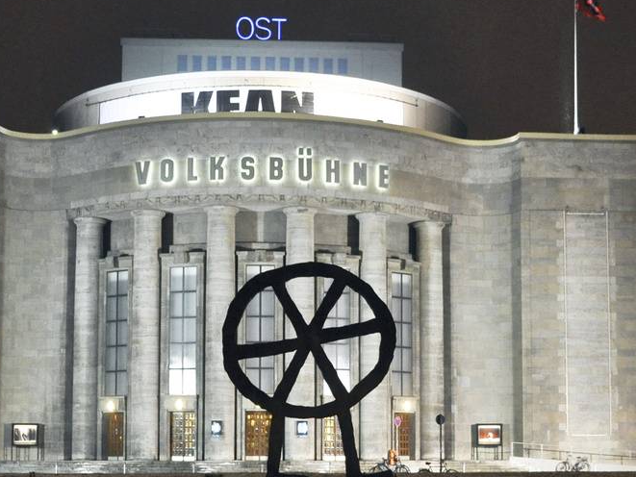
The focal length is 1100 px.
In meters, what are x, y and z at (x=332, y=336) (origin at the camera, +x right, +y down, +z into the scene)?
(0.33, 2.24, 25.08)

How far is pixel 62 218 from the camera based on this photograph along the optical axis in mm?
57937

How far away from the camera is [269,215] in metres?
55.8

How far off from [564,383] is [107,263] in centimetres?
2406

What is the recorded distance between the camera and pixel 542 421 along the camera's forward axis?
54.5 metres

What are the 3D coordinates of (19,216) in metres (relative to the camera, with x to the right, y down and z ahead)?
(-15.46, -1.06, 57.96)

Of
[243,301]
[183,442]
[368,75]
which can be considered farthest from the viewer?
[368,75]

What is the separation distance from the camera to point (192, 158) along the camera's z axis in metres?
54.2

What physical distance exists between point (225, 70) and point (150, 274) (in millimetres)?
15257

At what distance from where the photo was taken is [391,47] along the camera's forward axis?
2604 inches

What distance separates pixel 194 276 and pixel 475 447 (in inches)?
652

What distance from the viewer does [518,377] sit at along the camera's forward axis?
56301 millimetres

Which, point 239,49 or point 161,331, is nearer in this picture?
point 161,331

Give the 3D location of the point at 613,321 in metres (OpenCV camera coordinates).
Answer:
(15.20, 4.27, 55.85)

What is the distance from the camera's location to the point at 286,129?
5456 cm

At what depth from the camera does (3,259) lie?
2257 inches

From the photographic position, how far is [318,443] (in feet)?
170

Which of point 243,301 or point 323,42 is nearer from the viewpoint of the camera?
point 243,301

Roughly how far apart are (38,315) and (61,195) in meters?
6.34

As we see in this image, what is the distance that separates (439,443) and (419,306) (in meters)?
7.18

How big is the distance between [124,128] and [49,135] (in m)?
5.11

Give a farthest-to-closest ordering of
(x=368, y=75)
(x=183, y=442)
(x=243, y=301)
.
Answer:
1. (x=368, y=75)
2. (x=183, y=442)
3. (x=243, y=301)
